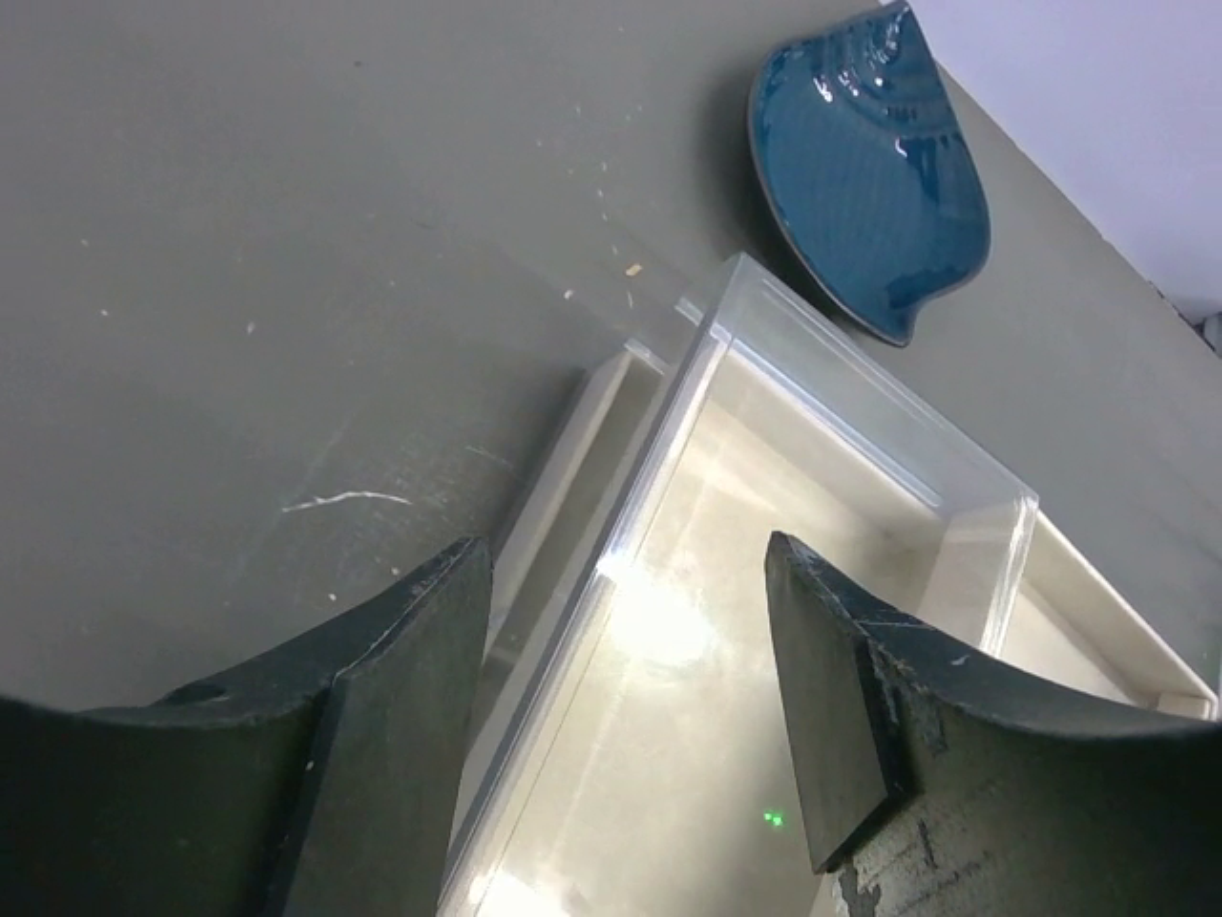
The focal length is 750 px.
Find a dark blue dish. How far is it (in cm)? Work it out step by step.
Location: (860, 148)
Endpoints: (813, 37), (921, 306)
Span in the image = sqrt((921 - 813)**2 + (306 - 37)**2) = 290 px
True span ~ 14.6 cm
Distance = focal length * true span / span in the image = 750 * 14.6 / 290 = 37.8 cm
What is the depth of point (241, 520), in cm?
23.0
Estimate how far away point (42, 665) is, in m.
0.20
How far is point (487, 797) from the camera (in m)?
0.18
